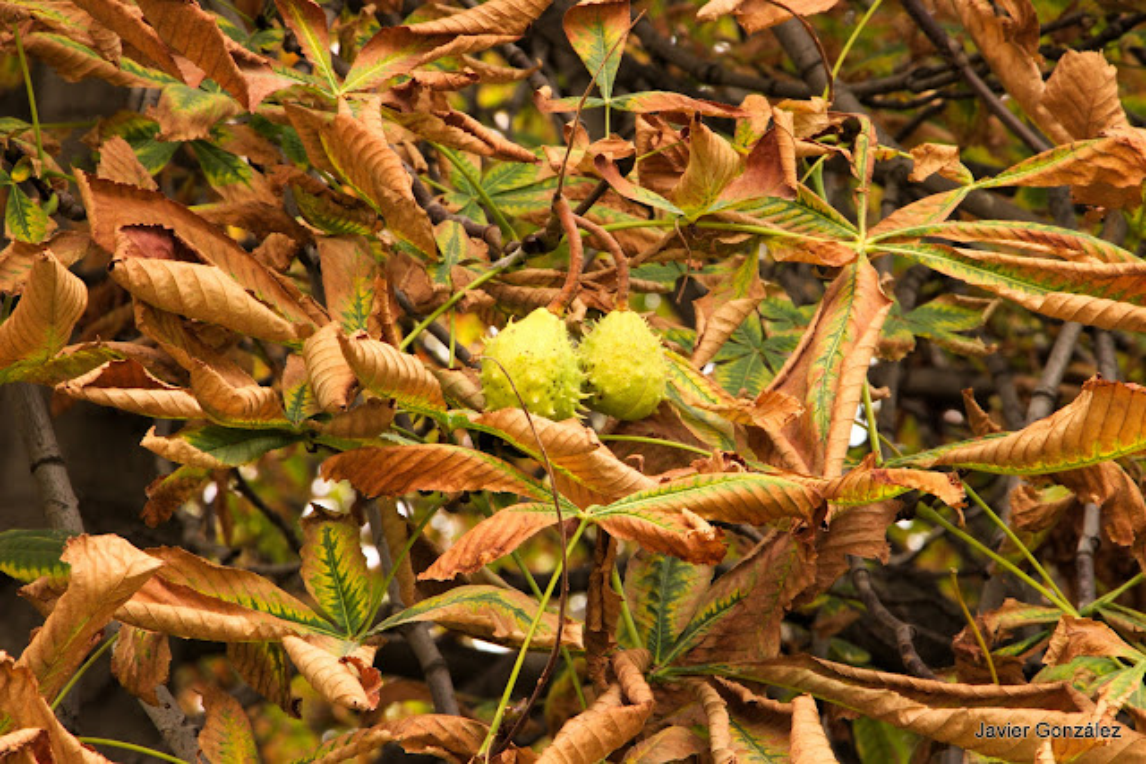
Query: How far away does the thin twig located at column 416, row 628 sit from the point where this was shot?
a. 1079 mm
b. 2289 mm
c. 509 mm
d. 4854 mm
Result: a.
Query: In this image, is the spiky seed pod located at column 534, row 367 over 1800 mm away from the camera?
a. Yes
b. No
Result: b.
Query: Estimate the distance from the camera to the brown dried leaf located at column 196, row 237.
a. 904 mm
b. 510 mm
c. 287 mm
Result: a.
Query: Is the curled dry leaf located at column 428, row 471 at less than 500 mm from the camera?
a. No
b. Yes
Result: a.
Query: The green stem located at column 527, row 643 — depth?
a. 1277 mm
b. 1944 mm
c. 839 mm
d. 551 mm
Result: c.
